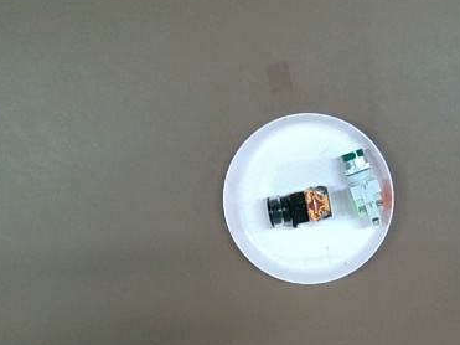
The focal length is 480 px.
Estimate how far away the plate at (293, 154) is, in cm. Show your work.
True size ~ 18.7 cm
Opposite edges: (308, 113), (308, 283)
Size in the image = 283 - 113 = 170 px
Distance = focal length * true size / size in the image = 480 * 18.7 / 170 = 52.8 cm
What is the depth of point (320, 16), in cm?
50.4
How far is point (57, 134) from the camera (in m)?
0.537
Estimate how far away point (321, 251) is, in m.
0.548
